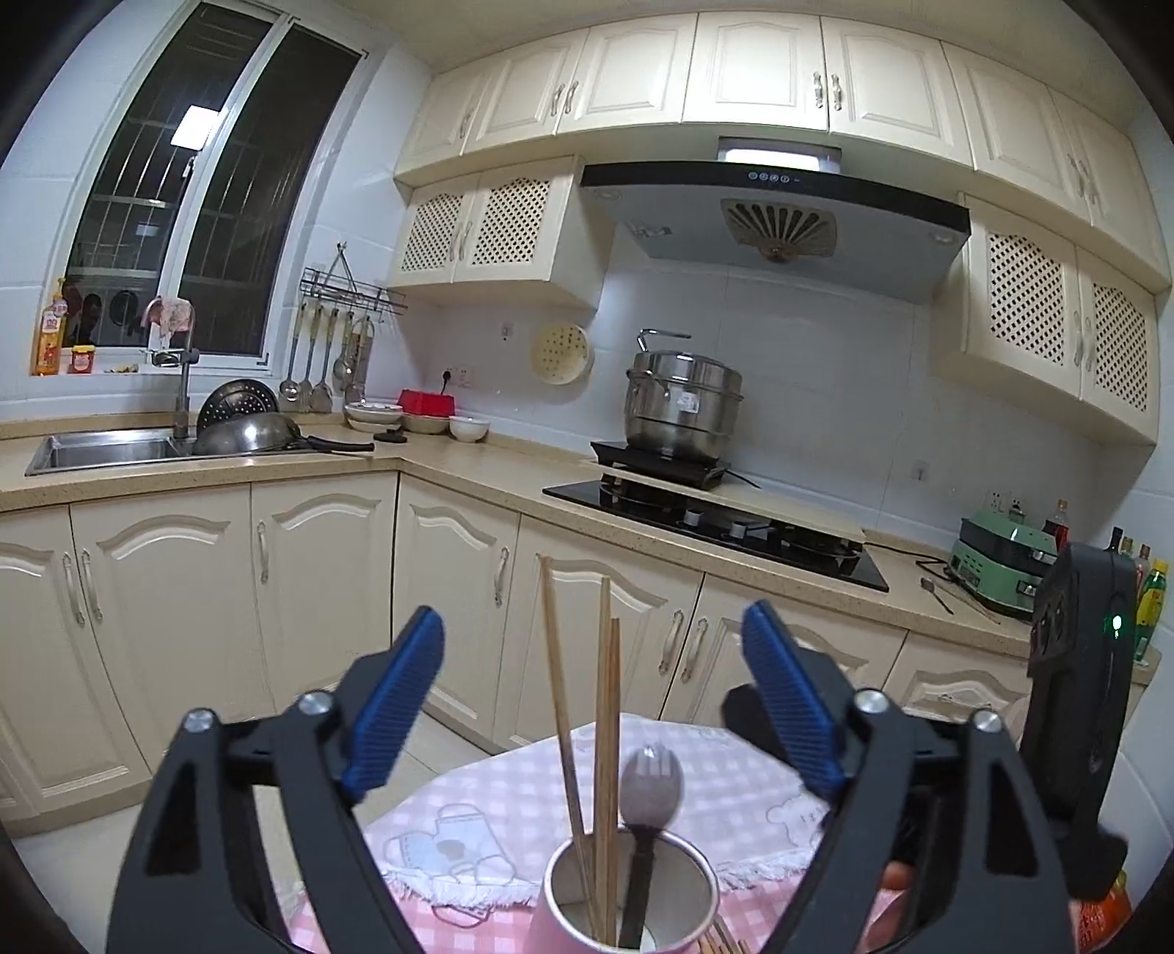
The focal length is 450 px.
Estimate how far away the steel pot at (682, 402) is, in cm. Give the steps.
True size: about 27.2 cm
Edges: (628, 382), (737, 410)
Size in pixels = sqrt((737 - 628)^2 + (410 - 382)^2) = 113 px
Depth = focal length * true size / size in pixels = 450 * 27.2 / 113 = 108.3 cm
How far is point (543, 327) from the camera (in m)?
1.510
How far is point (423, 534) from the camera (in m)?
1.094
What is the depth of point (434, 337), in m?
1.770
